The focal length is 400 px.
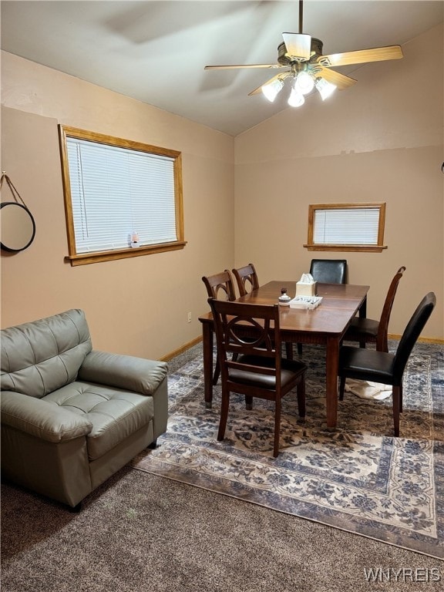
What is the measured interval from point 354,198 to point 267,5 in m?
2.55

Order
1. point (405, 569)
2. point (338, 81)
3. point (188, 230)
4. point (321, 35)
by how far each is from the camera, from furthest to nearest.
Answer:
1. point (188, 230)
2. point (321, 35)
3. point (338, 81)
4. point (405, 569)

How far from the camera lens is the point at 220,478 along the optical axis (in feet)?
7.45

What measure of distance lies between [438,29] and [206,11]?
285cm

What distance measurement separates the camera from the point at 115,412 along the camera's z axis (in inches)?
85.7

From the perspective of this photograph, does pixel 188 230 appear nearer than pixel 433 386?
No

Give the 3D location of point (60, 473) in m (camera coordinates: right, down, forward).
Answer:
(-0.78, 0.86, 1.90)

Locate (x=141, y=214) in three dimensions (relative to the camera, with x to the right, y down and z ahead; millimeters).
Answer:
(-768, -775, 3768)

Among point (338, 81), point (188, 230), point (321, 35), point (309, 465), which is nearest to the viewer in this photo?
point (309, 465)

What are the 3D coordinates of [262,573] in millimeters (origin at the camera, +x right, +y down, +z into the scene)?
(172, 1176, 1677)

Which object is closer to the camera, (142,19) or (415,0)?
(142,19)

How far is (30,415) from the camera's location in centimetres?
194

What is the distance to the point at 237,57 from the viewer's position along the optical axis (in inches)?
131

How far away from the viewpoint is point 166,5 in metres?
2.46

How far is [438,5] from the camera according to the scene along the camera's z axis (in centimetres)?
351

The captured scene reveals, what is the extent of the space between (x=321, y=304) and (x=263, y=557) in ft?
6.50

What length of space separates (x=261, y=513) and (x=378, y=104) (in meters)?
4.37

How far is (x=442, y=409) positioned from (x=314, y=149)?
3.29 metres

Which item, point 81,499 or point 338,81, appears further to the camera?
point 338,81

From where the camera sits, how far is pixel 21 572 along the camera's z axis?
1.69m

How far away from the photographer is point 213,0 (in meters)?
2.53

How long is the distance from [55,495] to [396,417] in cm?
212

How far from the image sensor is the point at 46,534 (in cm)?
189
